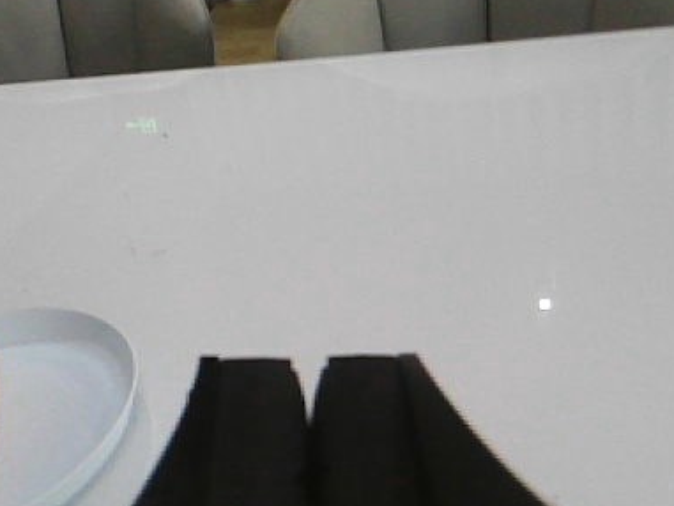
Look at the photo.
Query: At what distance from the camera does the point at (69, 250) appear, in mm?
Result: Looks like 628 mm.
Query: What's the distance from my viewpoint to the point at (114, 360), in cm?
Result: 49.6 cm, roughly.
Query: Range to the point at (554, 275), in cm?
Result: Roughly 52.8 cm.
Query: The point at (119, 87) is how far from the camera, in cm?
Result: Estimated at 92.5 cm.
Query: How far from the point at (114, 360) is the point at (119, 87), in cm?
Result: Somewhere around 50.3 cm.
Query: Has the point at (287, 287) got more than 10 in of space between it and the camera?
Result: yes
